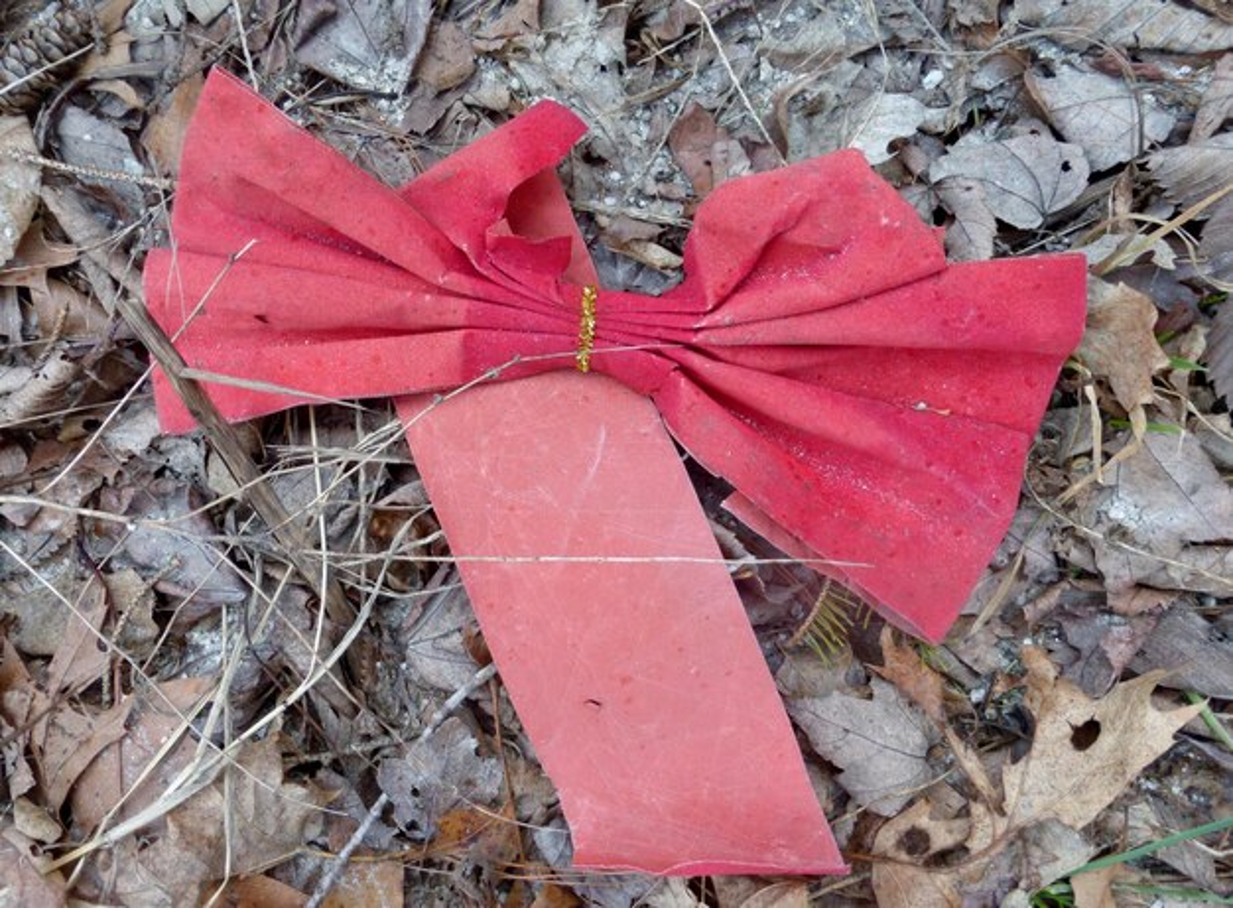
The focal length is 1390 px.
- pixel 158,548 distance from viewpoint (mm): 415
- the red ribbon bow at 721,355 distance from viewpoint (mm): 391
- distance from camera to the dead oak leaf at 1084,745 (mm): 394
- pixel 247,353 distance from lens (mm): 399
